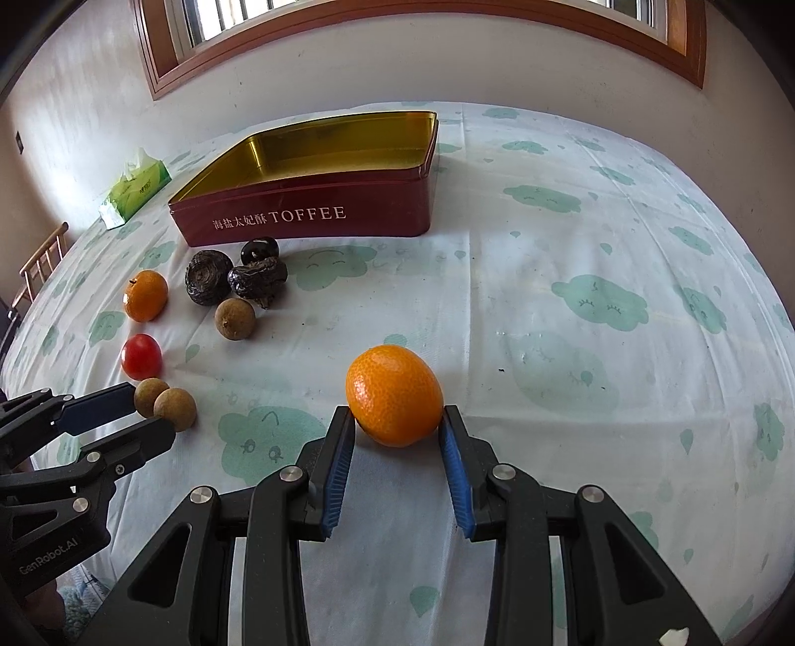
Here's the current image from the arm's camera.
To place the red tomato seen at (142,357) at the orange fruit seen at (393,393), the robot would have to move it horizontally to the right in the image.
In this picture, the orange fruit seen at (393,393) is positioned, with respect to the dark wrinkled fruit seen at (208,268), to the right.
The way the orange fruit seen at (393,393) must go, vertically in the frame, to land at the dark wrinkled fruit seen at (208,268) is up.
versus the dark wrinkled fruit seen at (208,268), the orange fruit seen at (393,393) in camera depth: closer
